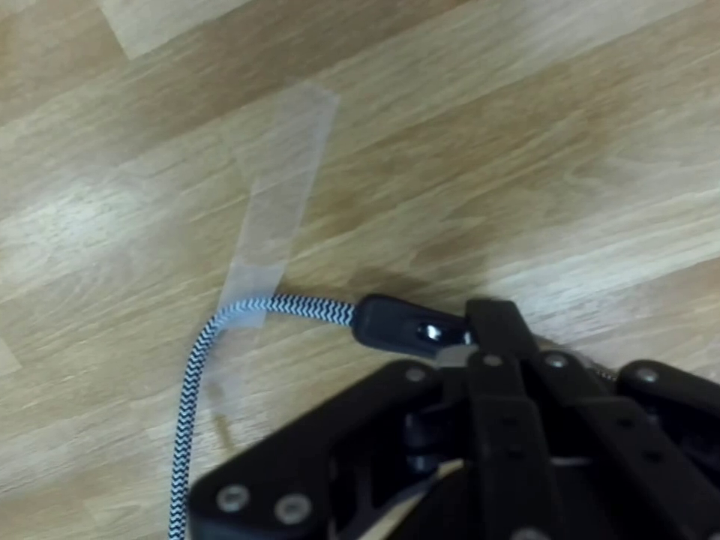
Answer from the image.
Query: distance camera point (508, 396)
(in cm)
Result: 10.5 cm.
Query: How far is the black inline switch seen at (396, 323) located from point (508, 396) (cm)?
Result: 7.5 cm.
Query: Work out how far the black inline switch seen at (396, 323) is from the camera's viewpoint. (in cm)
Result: 17.7 cm.
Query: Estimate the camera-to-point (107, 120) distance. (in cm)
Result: 18.1 cm.
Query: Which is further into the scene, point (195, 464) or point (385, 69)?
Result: Point (195, 464).
